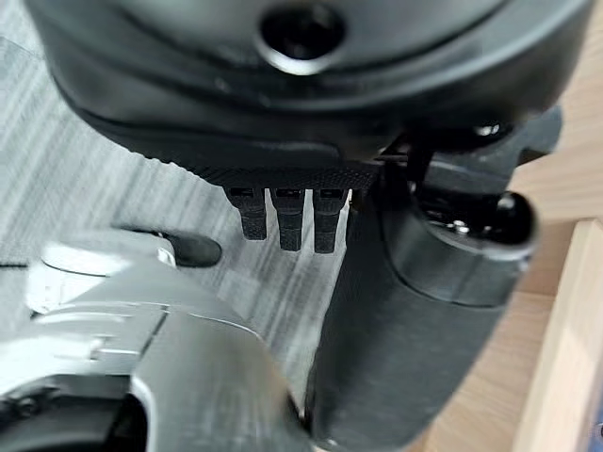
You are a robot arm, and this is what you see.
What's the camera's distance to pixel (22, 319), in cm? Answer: The camera is 46.7 cm from pixel (22, 319).
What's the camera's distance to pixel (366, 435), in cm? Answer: The camera is 8.3 cm from pixel (366, 435).
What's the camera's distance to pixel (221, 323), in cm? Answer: The camera is 13.2 cm from pixel (221, 323).
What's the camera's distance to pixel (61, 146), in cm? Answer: The camera is 47.6 cm from pixel (61, 146).
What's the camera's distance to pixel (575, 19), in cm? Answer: The camera is 3.9 cm from pixel (575, 19).
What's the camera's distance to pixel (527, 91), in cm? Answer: The camera is 4.7 cm from pixel (527, 91).
